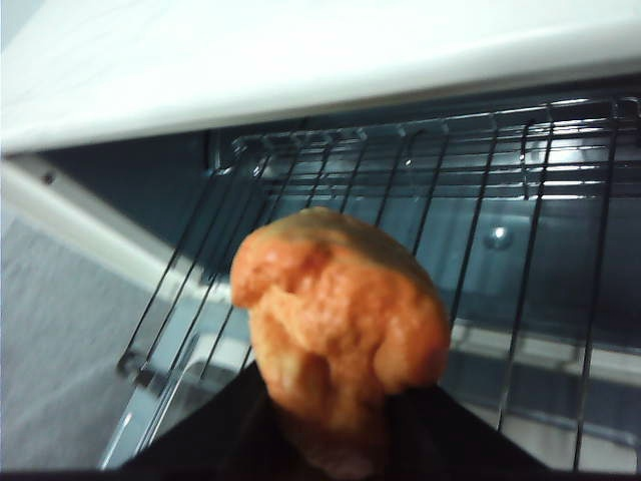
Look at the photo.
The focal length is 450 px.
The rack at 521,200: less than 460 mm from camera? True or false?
True
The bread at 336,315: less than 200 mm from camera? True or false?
True
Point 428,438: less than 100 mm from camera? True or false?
True
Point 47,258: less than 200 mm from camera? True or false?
False
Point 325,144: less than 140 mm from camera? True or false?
False
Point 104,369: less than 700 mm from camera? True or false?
True
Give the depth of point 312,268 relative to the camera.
83 mm
